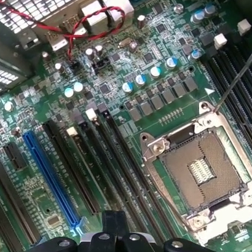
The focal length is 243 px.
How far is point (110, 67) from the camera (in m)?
0.211
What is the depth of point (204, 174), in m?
0.205
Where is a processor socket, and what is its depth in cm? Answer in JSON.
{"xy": [202, 172], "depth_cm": 20.5}
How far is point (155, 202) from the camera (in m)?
0.205
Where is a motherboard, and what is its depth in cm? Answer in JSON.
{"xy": [100, 87], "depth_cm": 21.2}
